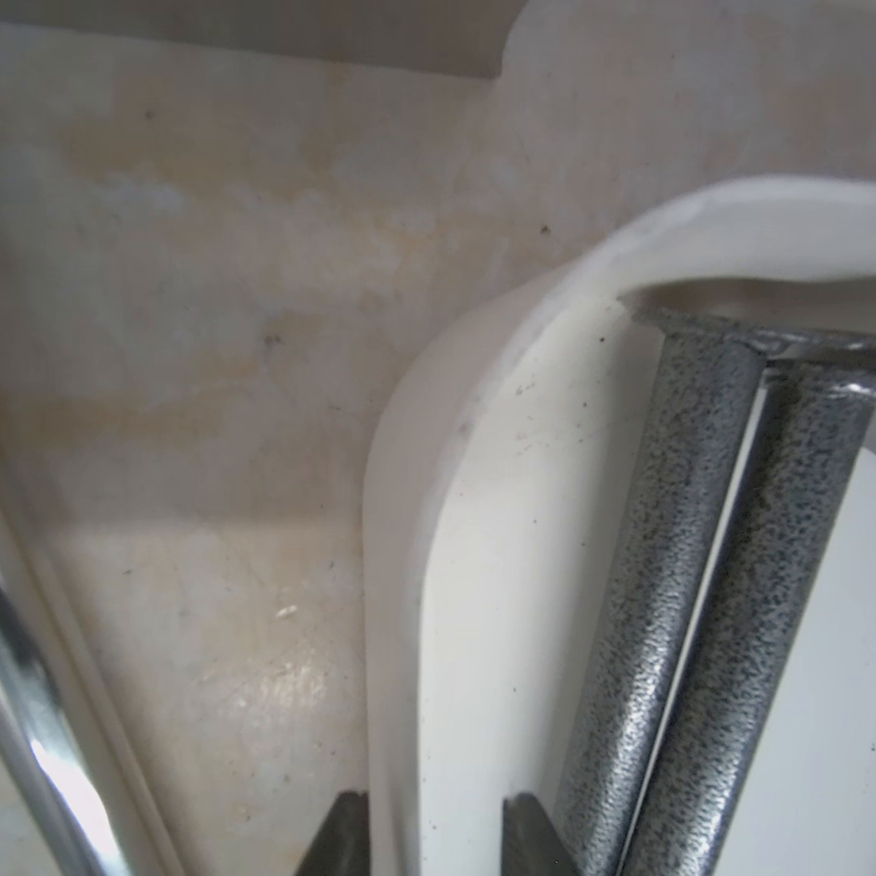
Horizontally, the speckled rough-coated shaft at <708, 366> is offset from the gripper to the right.
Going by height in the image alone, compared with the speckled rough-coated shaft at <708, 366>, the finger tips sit lower.
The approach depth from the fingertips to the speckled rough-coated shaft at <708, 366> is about 0.059m.
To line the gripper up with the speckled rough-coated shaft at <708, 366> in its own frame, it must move 0.057m up.
